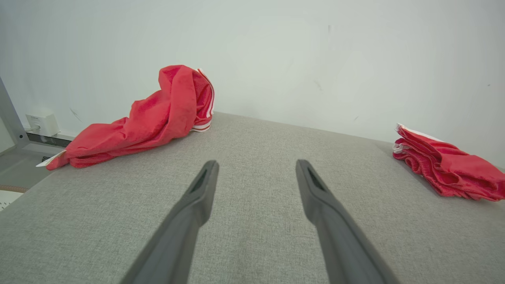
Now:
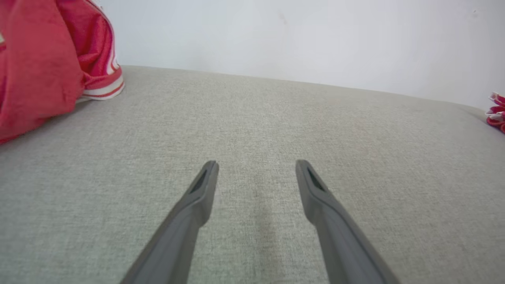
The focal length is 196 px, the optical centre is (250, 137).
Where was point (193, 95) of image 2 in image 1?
[253, 134]
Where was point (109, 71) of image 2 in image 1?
[207, 116]
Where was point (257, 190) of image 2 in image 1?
[293, 192]
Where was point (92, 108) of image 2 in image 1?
[195, 136]
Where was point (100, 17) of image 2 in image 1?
[208, 86]
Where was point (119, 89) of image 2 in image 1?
[209, 126]
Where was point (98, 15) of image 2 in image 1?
[207, 85]
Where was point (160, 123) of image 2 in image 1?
[235, 149]
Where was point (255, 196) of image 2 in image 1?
[292, 194]
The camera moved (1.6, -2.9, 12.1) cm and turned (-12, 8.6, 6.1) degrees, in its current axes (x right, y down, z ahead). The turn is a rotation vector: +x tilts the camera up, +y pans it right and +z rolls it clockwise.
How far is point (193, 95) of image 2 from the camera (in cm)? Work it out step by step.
Same point in image 1: (253, 134)
Lens distortion: small
Without the rotation = (253, 134) rotated by (12, -8.6, -6.1) degrees = (220, 93)
Parallax in x = 220 - 193 = 27 px
Pixels from centre = 220 - 250 = -30 px
Depth = (focal length × move right - pixels from centre × move ahead) / parallax = (196 × 1.6 - (-30) × 12.1) / 27 = (313.6 - (-363)) / 27 = 676.6 / 27 = 25.1 cm
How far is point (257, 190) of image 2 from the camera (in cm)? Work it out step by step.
Same point in image 1: (293, 192)
Lens distortion: small
Without the rotation = (293, 192) rotated by (12, -8.6, -6.1) degrees = (265, 146)
Parallax in y = 146 - 190 = -44 px
Pixels from centre = 146 - 137 = 9 px
Depth = (focal length × move down - pixels from centre × move ahead) / parallax = (196 × (-2.9) - 9 × 12.1) / (-44) = (-568.4 - 108.9) / (-44) = -677.3 / (-44) = 15.4 cm
